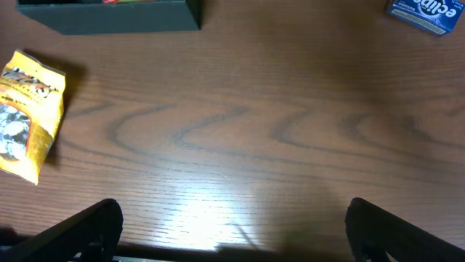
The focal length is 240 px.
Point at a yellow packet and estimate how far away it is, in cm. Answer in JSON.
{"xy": [31, 81], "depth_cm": 31.1}
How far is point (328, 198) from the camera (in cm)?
31.2
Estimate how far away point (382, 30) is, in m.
0.310
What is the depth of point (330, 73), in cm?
31.4
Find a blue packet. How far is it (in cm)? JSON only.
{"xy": [431, 14], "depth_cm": 28.4}
